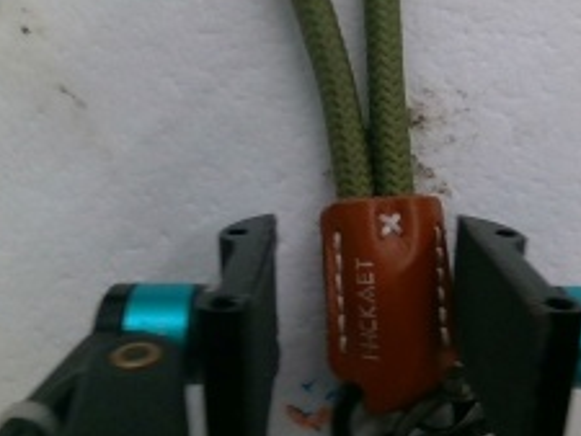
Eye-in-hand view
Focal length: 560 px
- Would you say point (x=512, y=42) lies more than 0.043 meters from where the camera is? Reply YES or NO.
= YES
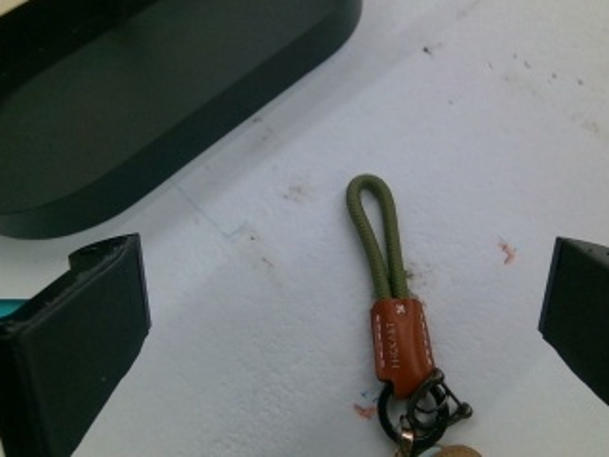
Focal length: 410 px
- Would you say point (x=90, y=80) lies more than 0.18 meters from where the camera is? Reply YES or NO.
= YES
